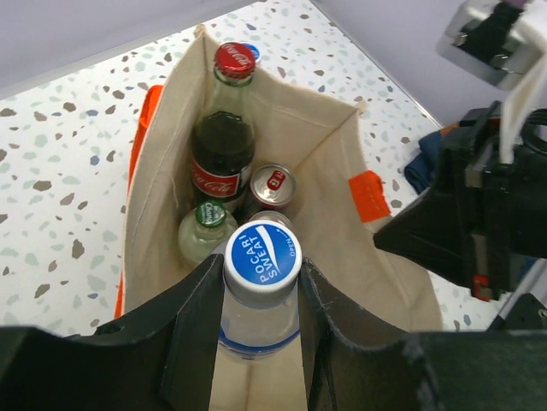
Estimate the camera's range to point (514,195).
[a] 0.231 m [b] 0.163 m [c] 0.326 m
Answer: [b] 0.163 m
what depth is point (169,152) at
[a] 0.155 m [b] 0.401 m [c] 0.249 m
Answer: [c] 0.249 m
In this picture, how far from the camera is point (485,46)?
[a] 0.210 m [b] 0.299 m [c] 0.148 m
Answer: [c] 0.148 m
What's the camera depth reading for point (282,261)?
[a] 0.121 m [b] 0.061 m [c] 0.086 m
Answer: [a] 0.121 m
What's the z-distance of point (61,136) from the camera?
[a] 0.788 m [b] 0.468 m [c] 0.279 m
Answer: [b] 0.468 m
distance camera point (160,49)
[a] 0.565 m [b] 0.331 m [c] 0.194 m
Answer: [a] 0.565 m
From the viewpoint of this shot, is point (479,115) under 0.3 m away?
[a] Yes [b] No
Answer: [a] Yes
